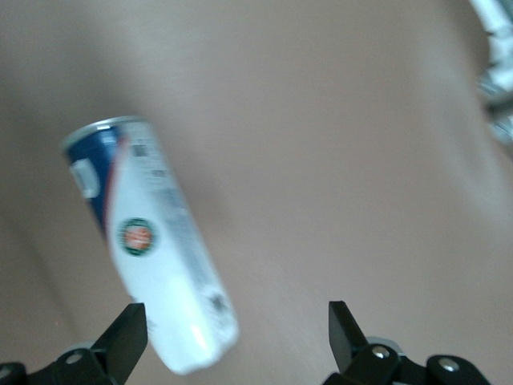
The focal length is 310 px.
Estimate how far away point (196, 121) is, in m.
0.326
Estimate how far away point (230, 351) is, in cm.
31.8
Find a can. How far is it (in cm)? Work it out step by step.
Location: (120, 170)
Opposite edges: (98, 121), (210, 364)
Apparent size = sqrt((210 - 98)^2 + (364 - 121)^2) = 268 px
Real size ≈ 19.8 cm
Distance = focal length * real size / apparent size = 310 * 19.8 / 268 = 22.9 cm
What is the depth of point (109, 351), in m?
0.114
